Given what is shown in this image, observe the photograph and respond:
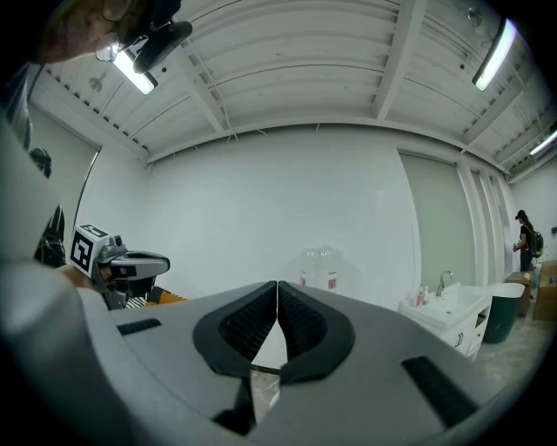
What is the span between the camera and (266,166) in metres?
1.32

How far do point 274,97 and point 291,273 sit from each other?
1.74 m

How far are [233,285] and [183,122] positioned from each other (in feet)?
6.88

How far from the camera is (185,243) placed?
1308 mm

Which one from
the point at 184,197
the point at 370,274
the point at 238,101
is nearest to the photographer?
the point at 370,274

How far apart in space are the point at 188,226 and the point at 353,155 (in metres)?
1.98

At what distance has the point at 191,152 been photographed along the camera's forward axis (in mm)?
1647

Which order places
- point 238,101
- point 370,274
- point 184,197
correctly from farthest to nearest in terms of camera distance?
point 184,197 > point 238,101 > point 370,274

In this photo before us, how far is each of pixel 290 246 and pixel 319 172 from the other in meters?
0.75

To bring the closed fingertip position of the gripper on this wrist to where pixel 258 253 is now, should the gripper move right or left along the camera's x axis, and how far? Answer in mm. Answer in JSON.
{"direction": "left", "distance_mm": 187}

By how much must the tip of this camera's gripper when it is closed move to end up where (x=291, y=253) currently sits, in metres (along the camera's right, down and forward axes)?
(0.096, 0.220, 0.958)

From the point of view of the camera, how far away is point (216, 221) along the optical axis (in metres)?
1.28

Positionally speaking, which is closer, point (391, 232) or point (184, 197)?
point (391, 232)

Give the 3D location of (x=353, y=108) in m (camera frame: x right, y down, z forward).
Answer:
(0.813, -1.246, 1.078)

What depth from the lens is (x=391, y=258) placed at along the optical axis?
897mm

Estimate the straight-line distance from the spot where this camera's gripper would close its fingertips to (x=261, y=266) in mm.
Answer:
1046

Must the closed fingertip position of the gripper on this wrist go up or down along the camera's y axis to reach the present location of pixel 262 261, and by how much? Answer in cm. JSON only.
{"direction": "down", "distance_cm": 29.7}

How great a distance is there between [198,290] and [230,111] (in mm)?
2031

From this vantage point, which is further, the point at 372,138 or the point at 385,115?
the point at 372,138

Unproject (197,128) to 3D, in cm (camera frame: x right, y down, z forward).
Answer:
(-114.0, -126.9, 140.8)

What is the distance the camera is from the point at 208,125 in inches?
54.17

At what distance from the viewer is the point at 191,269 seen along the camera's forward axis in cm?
121.7

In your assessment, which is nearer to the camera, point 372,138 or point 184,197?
point 372,138

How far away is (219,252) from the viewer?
1.20m

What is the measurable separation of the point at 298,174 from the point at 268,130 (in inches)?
30.80

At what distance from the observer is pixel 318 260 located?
776 mm

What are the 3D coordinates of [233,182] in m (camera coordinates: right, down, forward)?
(-0.505, -0.417, 1.353)
